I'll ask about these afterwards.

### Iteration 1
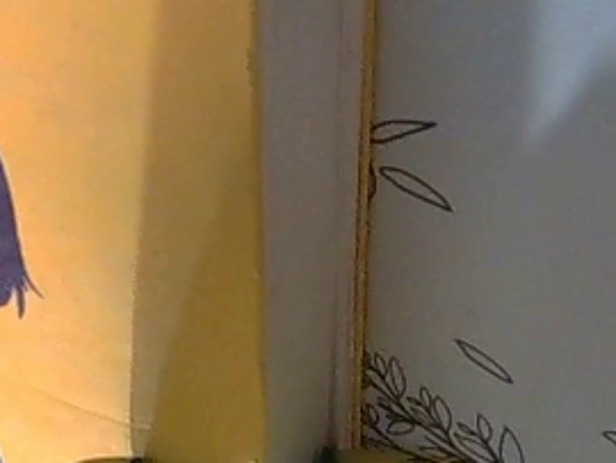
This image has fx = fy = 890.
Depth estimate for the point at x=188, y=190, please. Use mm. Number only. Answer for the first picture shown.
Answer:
70
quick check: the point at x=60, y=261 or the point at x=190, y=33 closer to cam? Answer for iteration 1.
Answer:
point at x=190, y=33

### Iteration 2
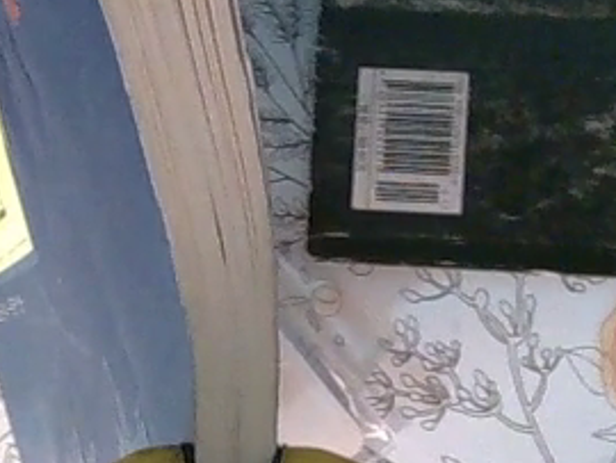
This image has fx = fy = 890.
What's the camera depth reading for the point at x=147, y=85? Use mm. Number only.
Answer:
83
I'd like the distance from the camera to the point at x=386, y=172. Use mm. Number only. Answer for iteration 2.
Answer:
244
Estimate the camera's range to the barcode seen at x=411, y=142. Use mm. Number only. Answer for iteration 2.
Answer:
243
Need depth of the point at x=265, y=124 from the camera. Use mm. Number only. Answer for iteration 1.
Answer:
64
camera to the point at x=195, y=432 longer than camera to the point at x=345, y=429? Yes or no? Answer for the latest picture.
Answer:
no
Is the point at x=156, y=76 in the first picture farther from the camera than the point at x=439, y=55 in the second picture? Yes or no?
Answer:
no
